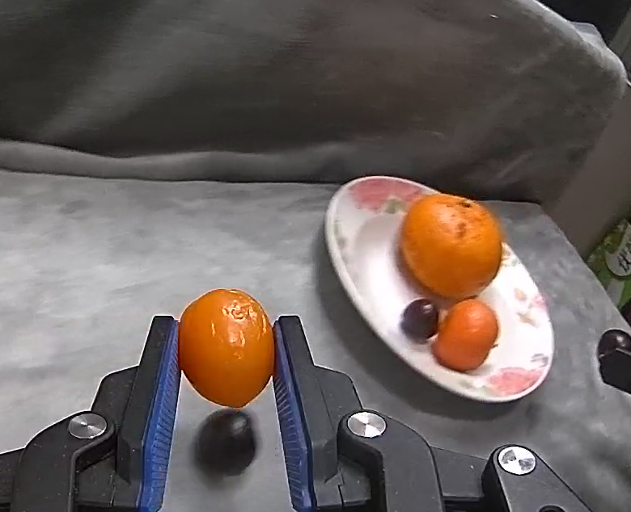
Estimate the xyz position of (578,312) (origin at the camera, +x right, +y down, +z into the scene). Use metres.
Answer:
(0.243, 0.056, 0.412)

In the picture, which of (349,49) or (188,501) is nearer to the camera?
(188,501)

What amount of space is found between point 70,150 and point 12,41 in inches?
3.32

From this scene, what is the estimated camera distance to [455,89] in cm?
35.8

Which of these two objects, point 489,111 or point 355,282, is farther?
point 489,111

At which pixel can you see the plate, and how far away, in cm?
(362, 265), 30.5 cm

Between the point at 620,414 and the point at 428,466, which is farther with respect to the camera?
the point at 620,414

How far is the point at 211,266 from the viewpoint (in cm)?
26.2

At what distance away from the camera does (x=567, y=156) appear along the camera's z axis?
497 mm

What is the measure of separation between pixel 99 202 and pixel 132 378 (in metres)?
0.186

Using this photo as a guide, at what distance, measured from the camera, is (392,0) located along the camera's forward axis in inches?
10.79

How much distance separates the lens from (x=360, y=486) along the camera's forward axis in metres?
0.077

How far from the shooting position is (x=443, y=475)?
8.0cm

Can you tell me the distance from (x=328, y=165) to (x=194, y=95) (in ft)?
0.427

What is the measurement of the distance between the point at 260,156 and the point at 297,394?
0.261 metres

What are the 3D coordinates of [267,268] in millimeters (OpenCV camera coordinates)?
(-27, 7, 280)

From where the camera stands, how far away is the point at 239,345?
4.54 inches

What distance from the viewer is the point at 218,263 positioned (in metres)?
0.265

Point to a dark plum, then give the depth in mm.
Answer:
(226, 440), 182 mm
